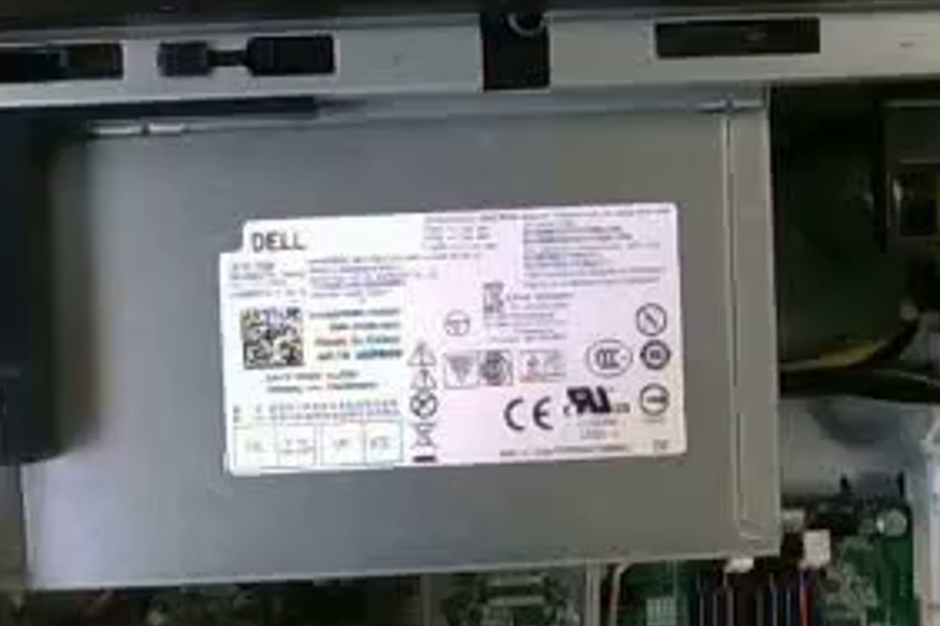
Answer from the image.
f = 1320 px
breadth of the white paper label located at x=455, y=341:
4.3 centimetres.
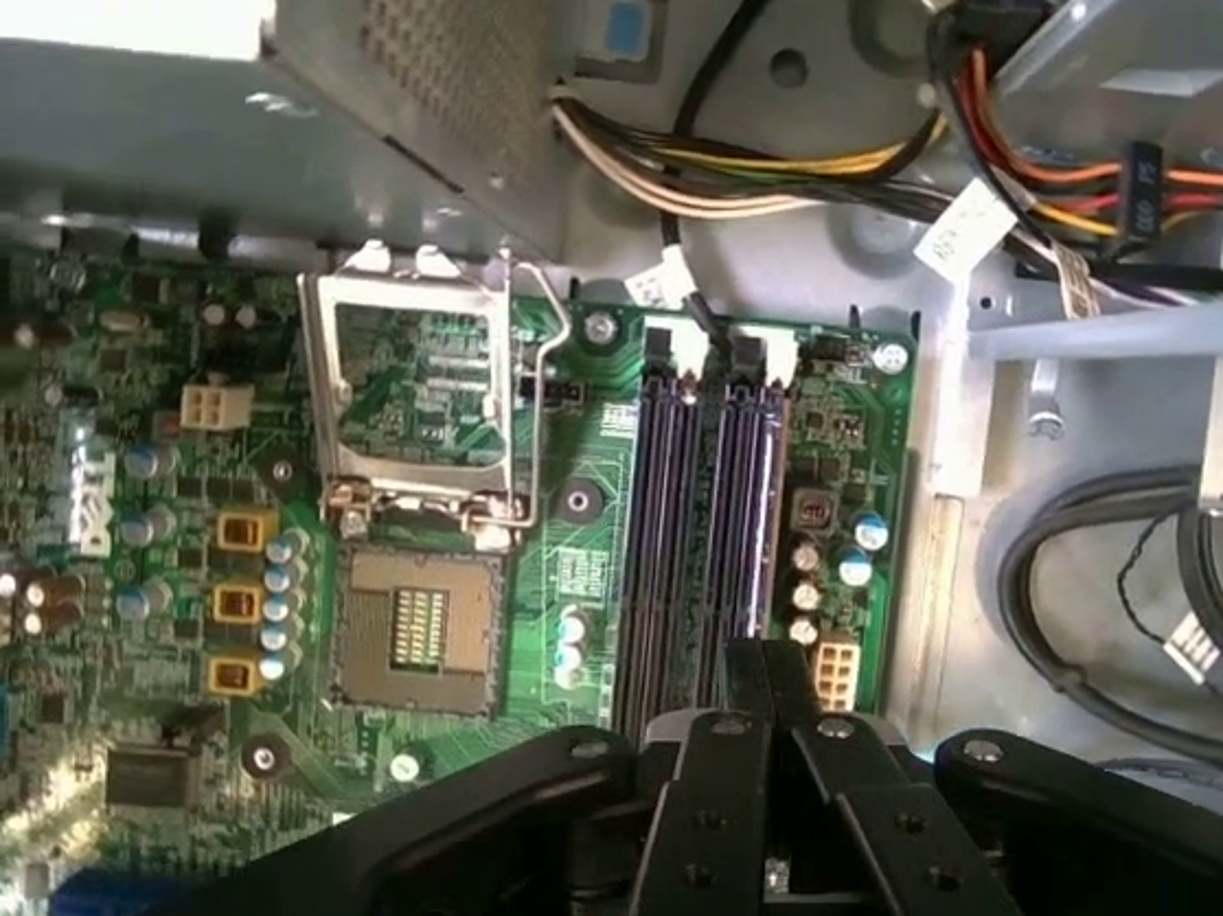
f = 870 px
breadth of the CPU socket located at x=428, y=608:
4.1 centimetres.
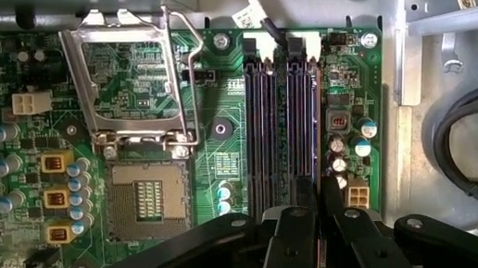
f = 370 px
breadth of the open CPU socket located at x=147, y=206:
4.0 centimetres.
